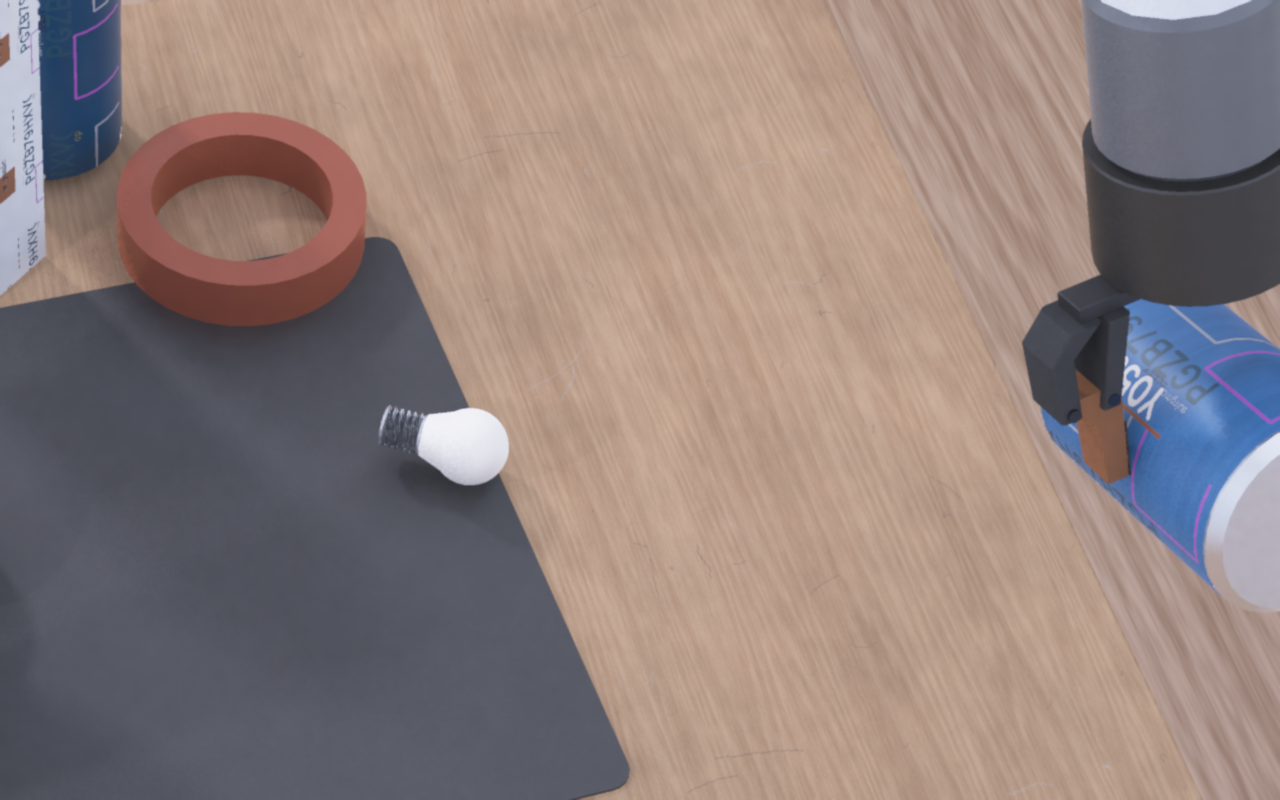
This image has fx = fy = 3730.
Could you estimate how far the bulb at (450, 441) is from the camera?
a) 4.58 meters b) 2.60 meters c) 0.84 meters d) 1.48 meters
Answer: d
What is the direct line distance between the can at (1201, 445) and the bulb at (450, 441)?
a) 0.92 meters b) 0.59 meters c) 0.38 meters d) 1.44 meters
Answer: c
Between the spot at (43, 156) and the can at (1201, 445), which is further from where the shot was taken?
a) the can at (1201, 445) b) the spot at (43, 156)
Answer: b
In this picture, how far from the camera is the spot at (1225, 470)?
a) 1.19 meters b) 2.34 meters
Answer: a
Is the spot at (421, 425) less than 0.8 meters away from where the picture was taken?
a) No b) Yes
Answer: a
